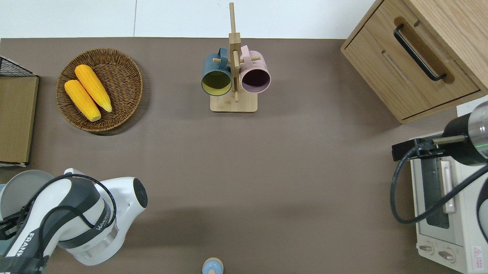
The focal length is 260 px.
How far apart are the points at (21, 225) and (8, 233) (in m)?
0.023
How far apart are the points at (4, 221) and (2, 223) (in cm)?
1.5
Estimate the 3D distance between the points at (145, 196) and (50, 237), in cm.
20.5
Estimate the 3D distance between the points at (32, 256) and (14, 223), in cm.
26.7
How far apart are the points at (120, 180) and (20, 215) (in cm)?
23.0
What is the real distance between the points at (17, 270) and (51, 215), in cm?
7.9
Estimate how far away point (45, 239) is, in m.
0.383
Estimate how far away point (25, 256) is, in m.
0.364
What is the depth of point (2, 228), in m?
0.532
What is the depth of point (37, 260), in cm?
36.9
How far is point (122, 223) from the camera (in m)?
0.513
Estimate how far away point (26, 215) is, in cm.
57.2
